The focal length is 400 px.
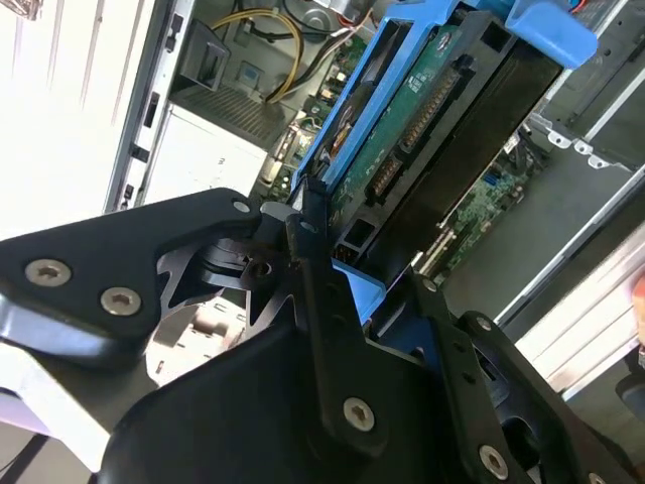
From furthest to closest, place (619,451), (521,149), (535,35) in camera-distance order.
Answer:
1. (619,451)
2. (521,149)
3. (535,35)

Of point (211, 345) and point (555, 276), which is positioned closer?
point (555, 276)

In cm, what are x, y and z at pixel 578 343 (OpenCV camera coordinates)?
(35.9, 14.5, 55.0)

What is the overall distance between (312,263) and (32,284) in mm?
57

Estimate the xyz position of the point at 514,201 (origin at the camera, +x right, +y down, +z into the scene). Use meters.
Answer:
(0.211, -0.041, 0.433)

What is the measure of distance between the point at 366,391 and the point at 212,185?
0.272m

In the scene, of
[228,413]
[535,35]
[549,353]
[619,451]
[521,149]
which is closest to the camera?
[228,413]

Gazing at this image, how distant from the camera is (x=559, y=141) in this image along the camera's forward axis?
275mm

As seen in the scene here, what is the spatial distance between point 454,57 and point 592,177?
296 mm

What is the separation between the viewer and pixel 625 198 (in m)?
0.276

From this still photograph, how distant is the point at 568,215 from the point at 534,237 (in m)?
0.038

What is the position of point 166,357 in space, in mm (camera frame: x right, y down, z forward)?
(-250, 192, 644)

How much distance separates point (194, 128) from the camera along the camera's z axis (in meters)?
0.296

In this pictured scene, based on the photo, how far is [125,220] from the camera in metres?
0.088

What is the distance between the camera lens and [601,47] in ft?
1.236

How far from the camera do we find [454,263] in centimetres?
48.9

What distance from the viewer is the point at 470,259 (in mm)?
471

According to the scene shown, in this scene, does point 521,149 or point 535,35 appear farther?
point 521,149

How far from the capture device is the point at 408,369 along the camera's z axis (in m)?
0.091

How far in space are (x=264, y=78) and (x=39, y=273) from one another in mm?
393

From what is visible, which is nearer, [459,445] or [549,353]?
[459,445]

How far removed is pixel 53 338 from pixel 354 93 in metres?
0.160

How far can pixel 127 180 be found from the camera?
0.312m
